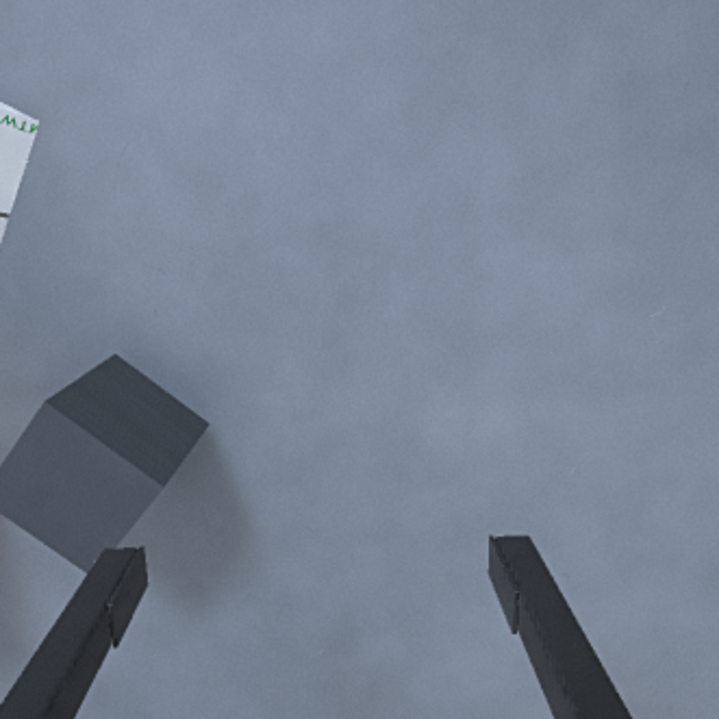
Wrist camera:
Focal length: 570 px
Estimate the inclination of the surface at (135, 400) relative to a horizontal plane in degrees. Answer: 90
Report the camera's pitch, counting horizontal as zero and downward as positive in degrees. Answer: 70
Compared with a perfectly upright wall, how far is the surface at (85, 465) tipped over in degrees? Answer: 90
